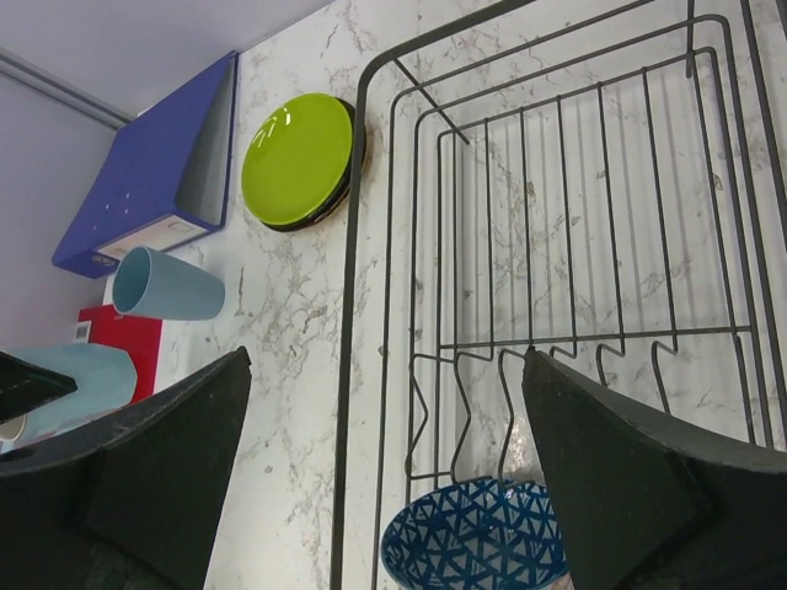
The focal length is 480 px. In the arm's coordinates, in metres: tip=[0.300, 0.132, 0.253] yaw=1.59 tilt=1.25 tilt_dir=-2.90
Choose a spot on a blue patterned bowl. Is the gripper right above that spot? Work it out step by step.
Blue patterned bowl: pixel (480, 547)
Where the gripper would land: (579, 410)
Gap right in the image: about -0.067 m
Gap up in the image: about -0.089 m
Image right, in the arm's axes = (cos(yaw), sin(yaw)) = (cos(1.59), sin(1.59)) = (-0.019, 1.000)
Image up, in the arm's axes = (-sin(yaw), cos(yaw)) = (-1.000, -0.019)
Move = gap right * image right + gap up * image up = -0.067 * (-0.019, 1.000) + (-0.089) * (-1.000, -0.019) = (0.090, -0.065) m
Goal = tip + move = (0.300, 0.132) + (0.090, -0.065) = (0.390, 0.067) m
Length of the move = sqrt(0.090^2 + (-0.065)^2) = 0.111 m
Lined up (within 0.02 m)? 0.111 >= 0.02, so no
